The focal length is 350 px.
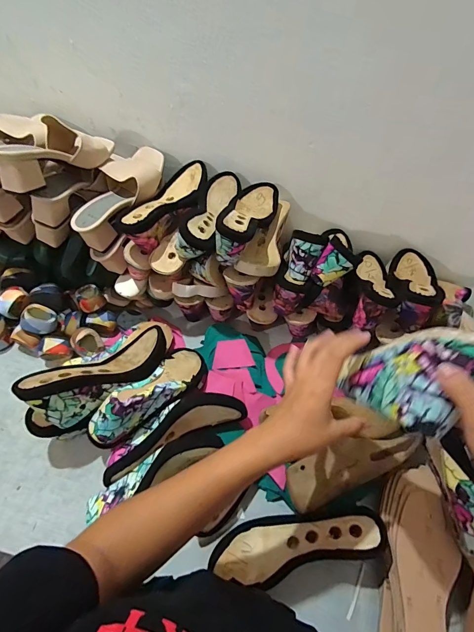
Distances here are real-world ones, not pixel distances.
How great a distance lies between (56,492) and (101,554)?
0.306 metres

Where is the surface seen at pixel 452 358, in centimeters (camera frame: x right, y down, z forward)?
(16.8, 3.3, 27.0)

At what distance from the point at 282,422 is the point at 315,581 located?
0.312 m

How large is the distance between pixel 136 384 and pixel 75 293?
277mm

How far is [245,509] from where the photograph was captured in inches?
21.34

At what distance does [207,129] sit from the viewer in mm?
649

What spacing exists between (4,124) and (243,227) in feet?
1.453

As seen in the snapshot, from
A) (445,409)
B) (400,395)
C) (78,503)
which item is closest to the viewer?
(445,409)

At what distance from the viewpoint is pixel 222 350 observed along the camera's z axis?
673 millimetres

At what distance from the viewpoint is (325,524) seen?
48.1cm

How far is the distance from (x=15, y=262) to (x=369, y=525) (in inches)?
31.19

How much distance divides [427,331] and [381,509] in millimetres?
357

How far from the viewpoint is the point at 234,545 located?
49.3 centimetres

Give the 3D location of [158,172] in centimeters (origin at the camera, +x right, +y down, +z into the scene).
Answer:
(-15.0, -27.4, 66.1)

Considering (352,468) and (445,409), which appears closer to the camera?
(445,409)

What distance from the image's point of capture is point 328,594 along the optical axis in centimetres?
48.4

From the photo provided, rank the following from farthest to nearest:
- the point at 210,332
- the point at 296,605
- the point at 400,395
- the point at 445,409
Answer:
1. the point at 210,332
2. the point at 296,605
3. the point at 400,395
4. the point at 445,409

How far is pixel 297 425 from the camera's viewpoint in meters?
0.338

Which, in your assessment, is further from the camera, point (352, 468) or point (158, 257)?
point (158, 257)

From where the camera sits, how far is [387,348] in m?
0.337

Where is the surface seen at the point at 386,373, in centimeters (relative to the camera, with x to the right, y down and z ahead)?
(14.3, 5.5, 33.2)

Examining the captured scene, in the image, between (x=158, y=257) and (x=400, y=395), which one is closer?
(x=400, y=395)

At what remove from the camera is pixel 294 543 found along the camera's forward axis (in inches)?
19.48
